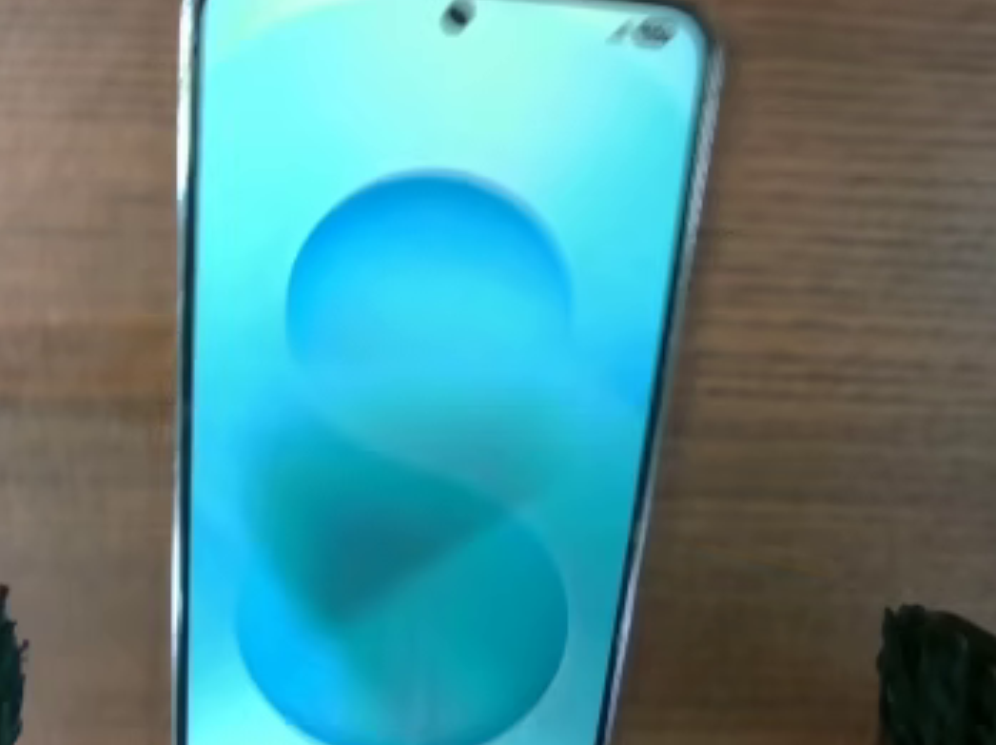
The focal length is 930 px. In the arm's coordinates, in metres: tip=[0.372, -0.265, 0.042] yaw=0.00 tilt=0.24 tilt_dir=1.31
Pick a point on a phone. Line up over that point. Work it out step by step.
Phone: pixel (446, 138)
Going straight down, the gripper lands at: (444, 489)
Offset right in the picture ≈ 0.000 m
Offset up in the picture ≈ 0.051 m
Picture right, in the arm's axes = (cos(yaw), sin(yaw)) = (cos(0.00), sin(0.00)) = (1.000, 0.000)
Picture up, in the arm's axes = (-sin(yaw), cos(yaw)) = (0.000, 1.000)
Move = offset right * picture right + offset up * picture up = 0.000 * (1.000, 0.000) + 0.051 * (0.000, 1.000) = (0.000, 0.051) m
Target = tip + move = (0.372, -0.265) + (0.000, 0.051) = (0.372, -0.214) m
Length of the move = sqrt(0.000^2 + 0.051^2) = 0.051 m
Lined up already (within 0.02 m)? 0.051 >= 0.02, so no
